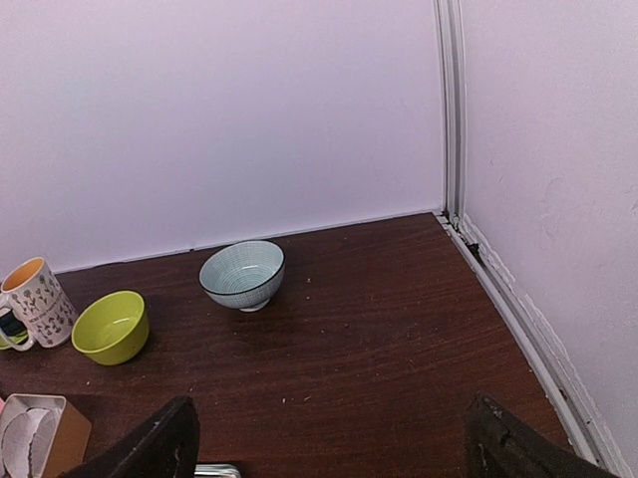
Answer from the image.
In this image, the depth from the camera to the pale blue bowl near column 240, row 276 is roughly 448 millimetres.
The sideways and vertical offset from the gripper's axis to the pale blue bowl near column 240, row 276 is 116 millimetres to the left and 141 millimetres down.
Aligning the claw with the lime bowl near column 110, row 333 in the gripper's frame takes 301 millimetres to the left and 194 millimetres down.
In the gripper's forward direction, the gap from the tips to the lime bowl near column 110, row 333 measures 244 millimetres.
